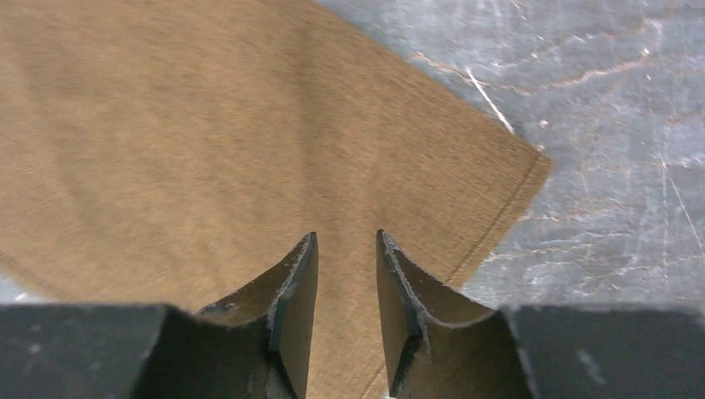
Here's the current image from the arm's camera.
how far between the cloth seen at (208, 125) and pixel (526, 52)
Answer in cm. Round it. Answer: Approx. 19 cm.
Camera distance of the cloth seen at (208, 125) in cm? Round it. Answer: Approx. 21 cm.
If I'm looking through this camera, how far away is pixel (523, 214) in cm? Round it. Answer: Approx. 21 cm.
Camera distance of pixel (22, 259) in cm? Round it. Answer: Approx. 22 cm.
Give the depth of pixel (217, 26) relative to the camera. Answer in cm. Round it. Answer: Approx. 21 cm.
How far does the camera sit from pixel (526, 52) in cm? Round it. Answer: Approx. 21 cm.
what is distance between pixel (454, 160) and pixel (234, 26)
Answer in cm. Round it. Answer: Approx. 15 cm.
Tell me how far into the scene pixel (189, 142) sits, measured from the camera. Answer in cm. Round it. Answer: Approx. 21 cm.
